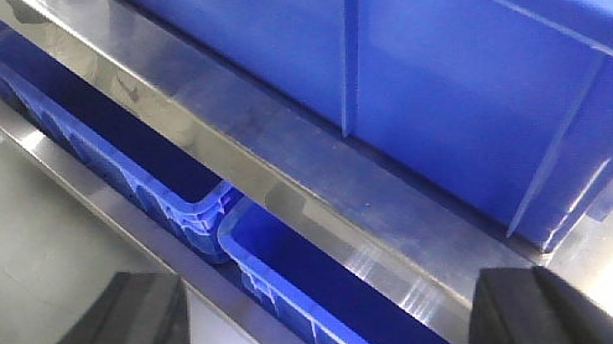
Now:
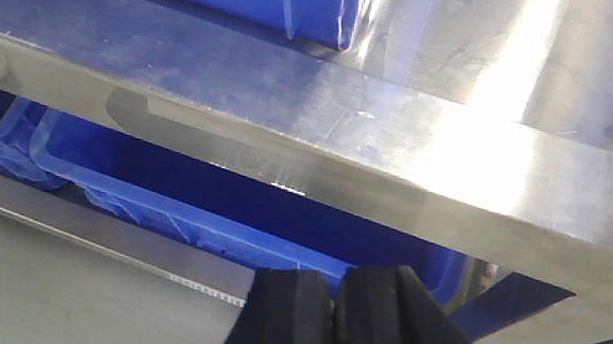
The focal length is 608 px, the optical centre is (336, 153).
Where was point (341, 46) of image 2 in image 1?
[544, 250]
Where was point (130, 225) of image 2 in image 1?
[269, 315]
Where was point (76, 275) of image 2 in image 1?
[194, 340]
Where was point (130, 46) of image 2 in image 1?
[384, 213]
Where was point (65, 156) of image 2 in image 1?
[243, 243]
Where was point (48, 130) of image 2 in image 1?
[237, 217]
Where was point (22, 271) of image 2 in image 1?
hidden
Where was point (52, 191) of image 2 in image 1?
[215, 265]
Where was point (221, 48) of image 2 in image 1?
[451, 232]
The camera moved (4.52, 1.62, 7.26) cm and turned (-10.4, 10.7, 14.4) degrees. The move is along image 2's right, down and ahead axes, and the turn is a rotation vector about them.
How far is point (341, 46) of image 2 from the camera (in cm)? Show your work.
In image 1: (544, 250)
Lens distortion: small
Corrected for the turn = (544, 250) rotated by (10.4, -10.7, -14.4) degrees = (427, 100)
Parallax in x = 427 - 341 = 86 px
Pixels from centre = 427 - 336 = 91 px
Depth = (focal length * move right - pixels from centre * move ahead) / parallax = (608 * 4.52 - 91 * 7.26) / 86 = (2748.16 - 660.66) / 86 = 2087.5 / 86 = 24.3 cm
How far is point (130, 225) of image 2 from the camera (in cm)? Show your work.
In image 1: (269, 315)
Lens distortion: small
Corrected for the turn = (269, 315) rotated by (10.4, -10.7, -14.4) degrees = (185, 231)
Parallax in x = 185 - 130 = 55 px
Pixels from centre = 185 - 336 = -151 px
Depth = (focal length * move right - pixels from centre * move ahead) / parallax = (608 * 4.52 - (-151) * 7.26) / 55 = (2748.16 - (-1096.26)) / 55 = 3844.42 / 55 = 69.9 cm
